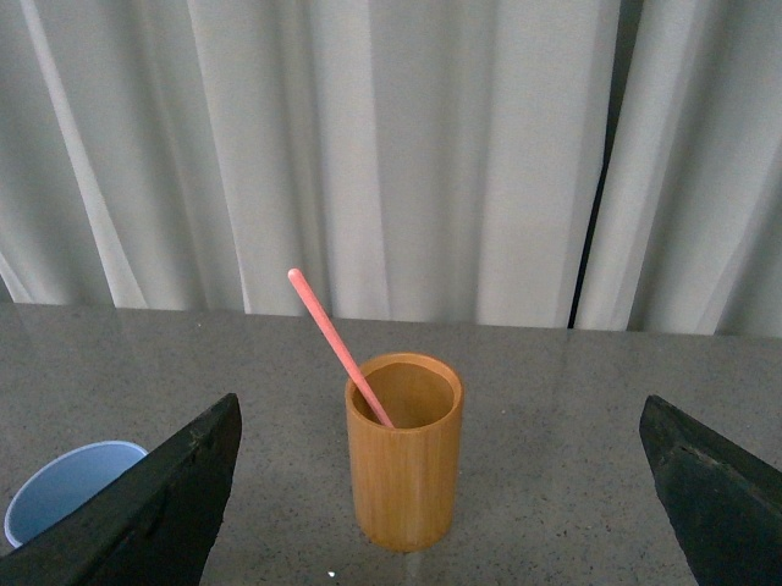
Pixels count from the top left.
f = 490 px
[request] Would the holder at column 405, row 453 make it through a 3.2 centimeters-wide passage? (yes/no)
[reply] No
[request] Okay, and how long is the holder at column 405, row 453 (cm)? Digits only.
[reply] 14.8
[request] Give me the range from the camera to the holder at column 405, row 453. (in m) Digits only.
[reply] 0.302
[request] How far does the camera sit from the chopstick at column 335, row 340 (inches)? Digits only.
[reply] 12.6
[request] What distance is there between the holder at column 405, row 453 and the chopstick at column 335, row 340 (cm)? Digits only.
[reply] 8.5
